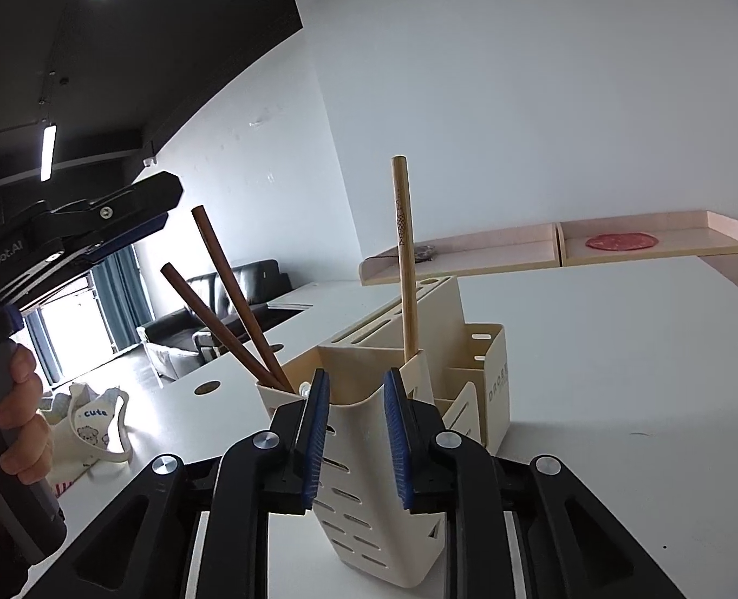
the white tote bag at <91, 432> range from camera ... 0.35 m
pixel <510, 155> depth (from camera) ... 1.28 m
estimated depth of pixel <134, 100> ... 2.47 m
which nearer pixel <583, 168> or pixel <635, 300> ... Pixel <635, 300>
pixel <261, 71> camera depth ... 2.08 m
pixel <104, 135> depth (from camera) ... 2.89 m
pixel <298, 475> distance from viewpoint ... 0.07 m
